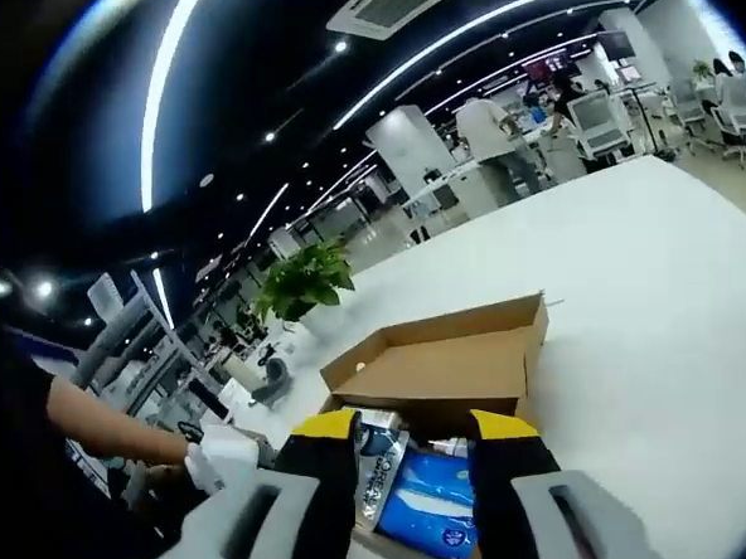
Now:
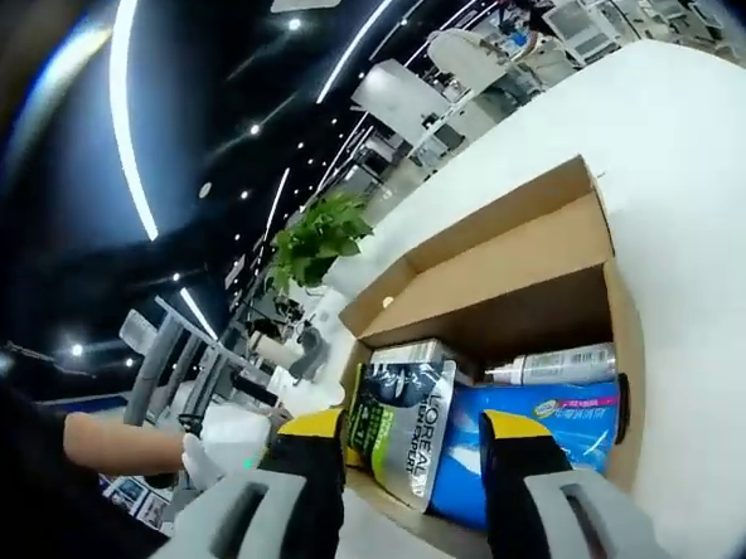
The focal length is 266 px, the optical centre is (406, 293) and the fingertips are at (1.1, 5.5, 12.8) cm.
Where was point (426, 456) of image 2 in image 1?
[379, 492]
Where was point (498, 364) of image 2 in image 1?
[438, 438]
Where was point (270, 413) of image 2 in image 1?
[256, 438]
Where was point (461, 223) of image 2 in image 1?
[431, 320]
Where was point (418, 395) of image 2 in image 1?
[378, 450]
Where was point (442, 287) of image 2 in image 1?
[406, 371]
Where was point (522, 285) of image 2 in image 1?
[462, 396]
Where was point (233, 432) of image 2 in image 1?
[231, 449]
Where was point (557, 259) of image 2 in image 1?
[492, 383]
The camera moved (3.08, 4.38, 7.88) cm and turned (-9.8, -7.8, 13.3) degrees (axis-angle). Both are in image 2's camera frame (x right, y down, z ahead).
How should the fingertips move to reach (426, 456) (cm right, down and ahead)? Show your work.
In image 1: (379, 492)
Lens distortion: too large to triangulate
Depth by eye ≈ 16.2 cm
Right of the camera ≈ 1.4 cm
Down from the camera ≈ 11.5 cm
Offset = (right, down, depth) - fingertips = (1.4, 11.5, 16.2) - (1.1, 5.5, 12.8) = (0.3, 6.0, 3.4) cm
Between the fingers? no
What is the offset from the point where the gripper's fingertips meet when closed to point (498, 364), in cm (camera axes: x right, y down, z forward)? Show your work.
In image 1: (438, 438)
Lens distortion: too large to triangulate
Depth by eye ≈ 22.2 cm
Right of the camera ≈ 8.2 cm
Down from the camera ≈ 6.4 cm
Offset = (right, down, depth) - fingertips = (8.2, 6.4, 22.2) - (1.1, 5.5, 12.8) = (7.1, 0.9, 9.4) cm
Between the fingers? no
